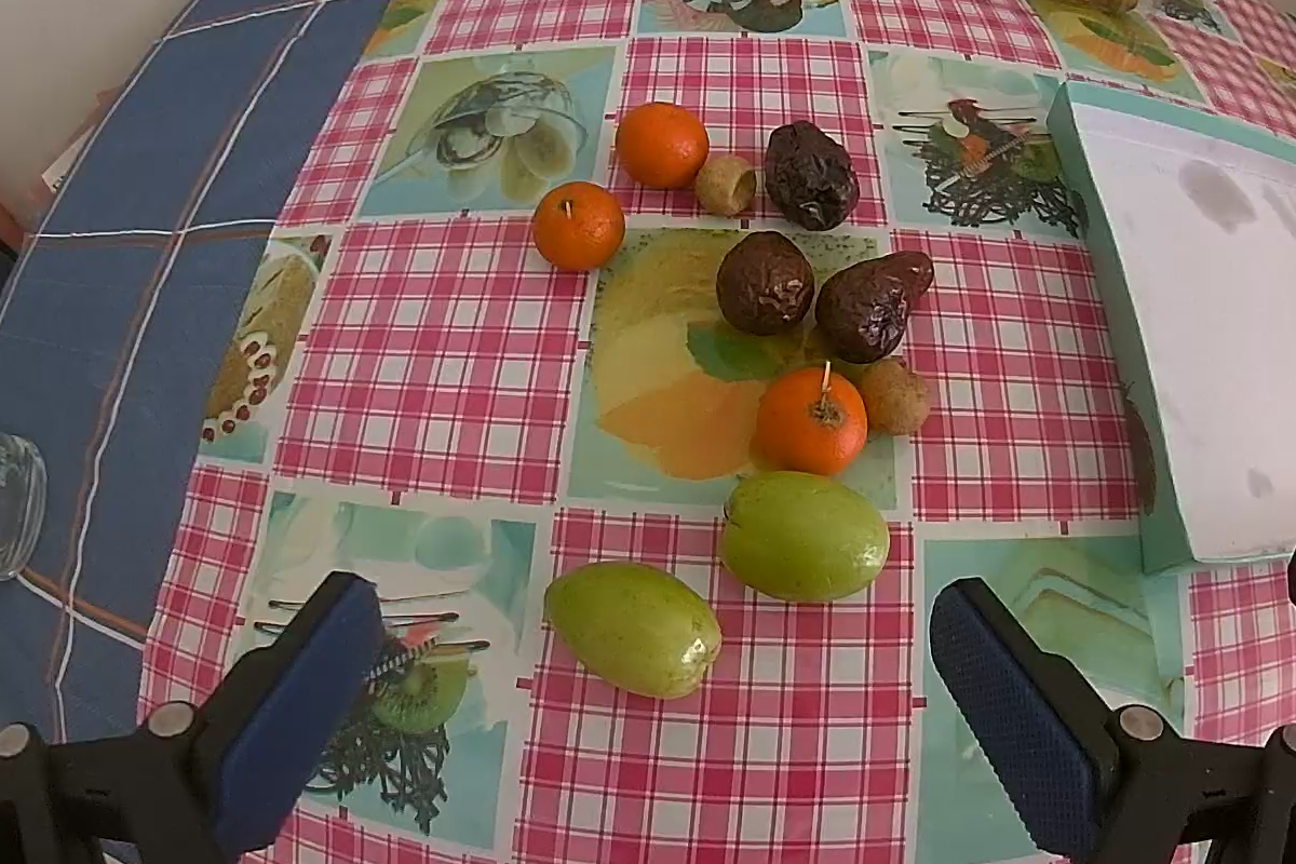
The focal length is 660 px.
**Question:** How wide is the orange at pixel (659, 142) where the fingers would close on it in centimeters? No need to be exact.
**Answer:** 4

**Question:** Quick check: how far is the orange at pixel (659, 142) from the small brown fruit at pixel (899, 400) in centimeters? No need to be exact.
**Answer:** 14

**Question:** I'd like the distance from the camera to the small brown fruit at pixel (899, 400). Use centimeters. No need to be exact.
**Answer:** 21

